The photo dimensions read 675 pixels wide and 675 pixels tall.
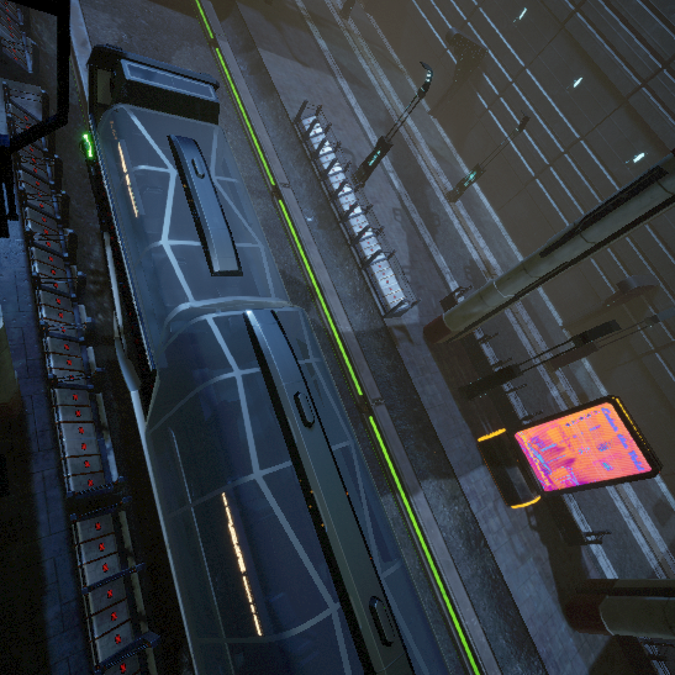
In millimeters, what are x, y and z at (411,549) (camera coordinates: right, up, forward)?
(2359, -6815, 12695)

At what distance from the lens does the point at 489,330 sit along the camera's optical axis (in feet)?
63.8

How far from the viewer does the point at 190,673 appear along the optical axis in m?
8.17

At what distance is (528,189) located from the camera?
2510 centimetres

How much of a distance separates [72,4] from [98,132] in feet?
40.2

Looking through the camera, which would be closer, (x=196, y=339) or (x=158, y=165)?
(x=196, y=339)

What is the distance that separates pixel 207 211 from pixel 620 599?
53.8 feet

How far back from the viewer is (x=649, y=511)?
19323mm

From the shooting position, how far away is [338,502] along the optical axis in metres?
5.27

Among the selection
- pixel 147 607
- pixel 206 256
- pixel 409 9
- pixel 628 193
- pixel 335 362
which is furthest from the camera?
pixel 409 9

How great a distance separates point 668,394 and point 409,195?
16897mm

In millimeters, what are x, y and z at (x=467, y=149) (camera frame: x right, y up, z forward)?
(9058, 13181, 28221)

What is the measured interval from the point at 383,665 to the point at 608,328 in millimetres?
11605

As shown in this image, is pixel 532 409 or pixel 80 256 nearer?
pixel 80 256

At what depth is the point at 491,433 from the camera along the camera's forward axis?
50.4ft

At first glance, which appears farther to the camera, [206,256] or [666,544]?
[666,544]

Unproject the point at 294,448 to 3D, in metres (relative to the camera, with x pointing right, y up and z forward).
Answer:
(-0.61, -1.54, 5.44)

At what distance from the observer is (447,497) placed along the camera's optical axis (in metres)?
13.8

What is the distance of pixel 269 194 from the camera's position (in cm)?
1730

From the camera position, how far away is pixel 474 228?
2407cm

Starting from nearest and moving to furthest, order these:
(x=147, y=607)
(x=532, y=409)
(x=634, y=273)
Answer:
1. (x=147, y=607)
2. (x=532, y=409)
3. (x=634, y=273)

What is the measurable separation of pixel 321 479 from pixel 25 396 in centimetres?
711

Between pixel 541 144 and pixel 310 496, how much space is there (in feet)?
87.4
